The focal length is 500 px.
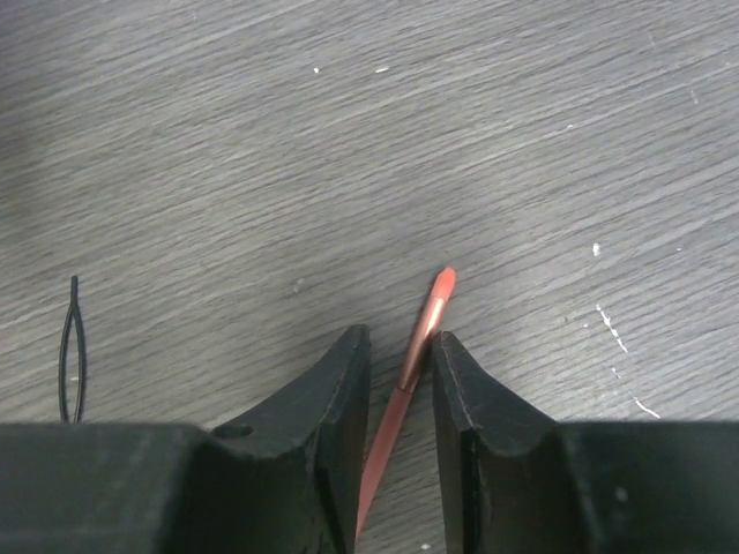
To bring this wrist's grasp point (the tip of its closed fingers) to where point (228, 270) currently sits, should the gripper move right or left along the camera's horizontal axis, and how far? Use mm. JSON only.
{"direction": "left", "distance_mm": 53}

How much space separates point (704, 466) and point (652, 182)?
0.15m

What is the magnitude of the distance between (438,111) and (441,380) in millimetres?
89

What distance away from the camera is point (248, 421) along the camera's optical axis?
3.23 inches

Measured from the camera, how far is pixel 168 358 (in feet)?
0.51

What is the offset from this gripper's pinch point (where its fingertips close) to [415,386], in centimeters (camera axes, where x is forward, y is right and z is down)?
(0.0, 0.5, 1.3)

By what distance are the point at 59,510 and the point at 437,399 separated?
111 mm

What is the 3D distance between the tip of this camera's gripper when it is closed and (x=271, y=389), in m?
0.04

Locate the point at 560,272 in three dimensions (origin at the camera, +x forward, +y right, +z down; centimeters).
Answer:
(15.1, 6.0, -0.1)

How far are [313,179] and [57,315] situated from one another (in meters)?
0.09

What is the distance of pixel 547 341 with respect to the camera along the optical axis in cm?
14.8

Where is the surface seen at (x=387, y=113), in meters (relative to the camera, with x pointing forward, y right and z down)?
(0.163, 0.006, -0.053)

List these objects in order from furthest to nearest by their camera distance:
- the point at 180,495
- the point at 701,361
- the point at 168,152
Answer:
the point at 168,152
the point at 701,361
the point at 180,495

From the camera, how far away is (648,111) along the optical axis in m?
0.16

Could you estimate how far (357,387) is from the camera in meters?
0.12

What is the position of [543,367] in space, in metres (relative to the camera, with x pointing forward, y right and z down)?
(0.147, 0.053, 0.027)

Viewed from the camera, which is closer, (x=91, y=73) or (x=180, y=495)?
(x=180, y=495)

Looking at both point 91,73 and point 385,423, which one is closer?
point 385,423

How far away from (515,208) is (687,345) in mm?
68

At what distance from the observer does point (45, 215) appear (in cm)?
16.5

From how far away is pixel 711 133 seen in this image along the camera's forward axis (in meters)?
0.15

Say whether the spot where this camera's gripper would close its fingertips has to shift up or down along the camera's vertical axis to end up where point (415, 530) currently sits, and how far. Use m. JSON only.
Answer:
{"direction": "down", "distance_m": 0.054}

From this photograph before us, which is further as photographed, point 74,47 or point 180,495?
point 74,47

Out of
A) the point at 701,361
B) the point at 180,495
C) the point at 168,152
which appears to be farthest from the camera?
the point at 168,152

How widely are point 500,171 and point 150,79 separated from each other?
118 mm

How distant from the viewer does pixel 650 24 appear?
0.16 m

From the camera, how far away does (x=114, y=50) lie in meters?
0.17
